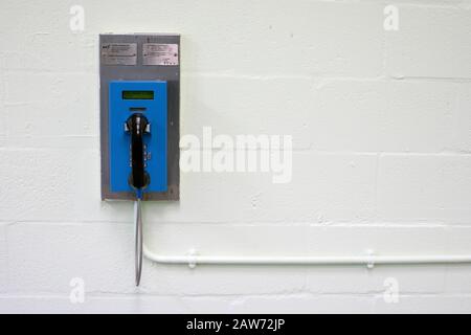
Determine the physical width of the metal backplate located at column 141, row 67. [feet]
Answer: ~0.7 ft
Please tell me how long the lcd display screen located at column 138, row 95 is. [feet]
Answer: ~0.3 ft
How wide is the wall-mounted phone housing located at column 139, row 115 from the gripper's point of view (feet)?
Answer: ~0.7 ft
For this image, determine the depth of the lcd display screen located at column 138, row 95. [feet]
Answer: ~4.8 ft
